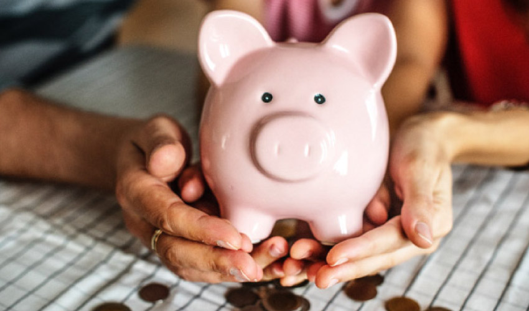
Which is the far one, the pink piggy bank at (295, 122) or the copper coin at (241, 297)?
copper coin
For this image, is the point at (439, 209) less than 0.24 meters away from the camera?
No
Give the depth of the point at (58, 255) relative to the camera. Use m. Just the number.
0.579
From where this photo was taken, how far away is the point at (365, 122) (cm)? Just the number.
47.5
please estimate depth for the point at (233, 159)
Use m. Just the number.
0.474
